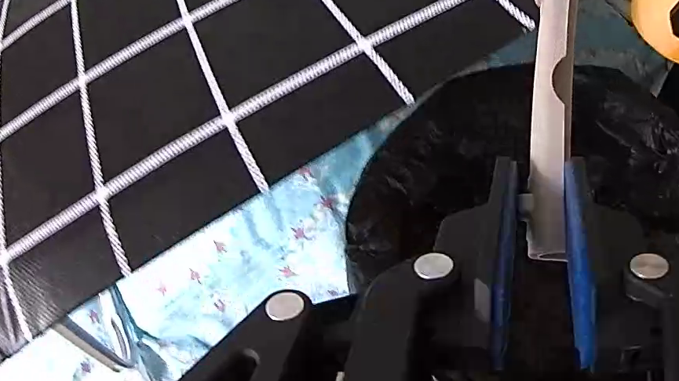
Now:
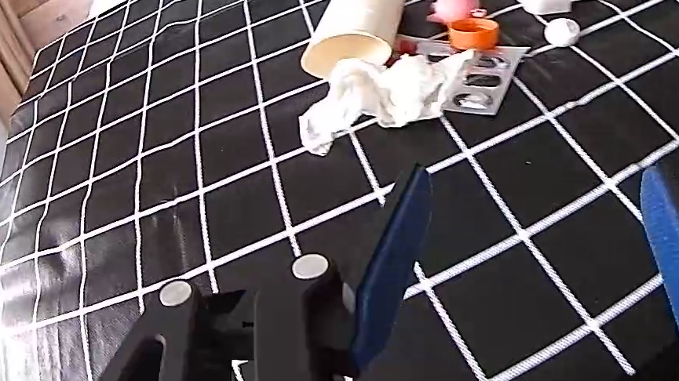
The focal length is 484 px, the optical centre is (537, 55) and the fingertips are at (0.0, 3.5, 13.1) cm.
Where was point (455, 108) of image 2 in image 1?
out of view
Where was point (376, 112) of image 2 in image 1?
out of view
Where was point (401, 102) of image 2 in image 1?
out of view
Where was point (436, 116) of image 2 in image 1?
out of view
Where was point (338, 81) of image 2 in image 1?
out of view
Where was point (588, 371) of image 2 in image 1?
[356, 100]
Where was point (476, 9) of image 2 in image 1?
out of view
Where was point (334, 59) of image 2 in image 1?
out of view
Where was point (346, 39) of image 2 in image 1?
out of view
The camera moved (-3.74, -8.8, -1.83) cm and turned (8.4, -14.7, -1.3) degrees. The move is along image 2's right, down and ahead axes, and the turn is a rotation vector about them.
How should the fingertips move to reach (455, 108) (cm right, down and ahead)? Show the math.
Same point in image 1: out of view, so can't triangulate
Estimated depth: about 25.6 cm
Right of the camera = (x - centre x) * depth / focal length = (455 - 537) * 25.6 / 484 = -4.3 cm
Down from the camera = (y - centre y) * depth / focal length = (108 - 55) * 25.6 / 484 = 2.8 cm
Offset = (right, down, depth) - fingertips = (-4.3, 2.8, 25.6) - (0.0, 3.5, 13.1) = (-4.3, -0.7, 12.5) cm
Between the fingers? no
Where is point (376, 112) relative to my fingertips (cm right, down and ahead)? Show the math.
Same point in image 1: out of view, so can't triangulate
Estimated depth: about 23.7 cm
Right of the camera: about -8.3 cm
Down from the camera: about 2.9 cm
Offset = (right, down, depth) - fingertips = (-8.3, 2.9, 23.7) - (0.0, 3.5, 13.1) = (-8.3, -0.6, 10.6) cm
Between the fingers? no
